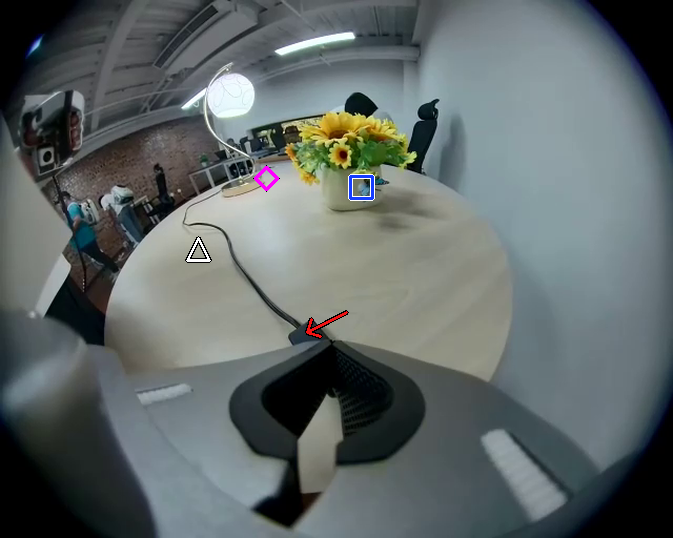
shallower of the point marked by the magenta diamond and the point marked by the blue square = point marked by the blue square
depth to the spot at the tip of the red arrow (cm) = 12
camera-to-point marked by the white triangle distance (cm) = 24
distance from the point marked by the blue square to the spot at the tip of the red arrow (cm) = 19
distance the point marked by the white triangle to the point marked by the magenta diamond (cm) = 45
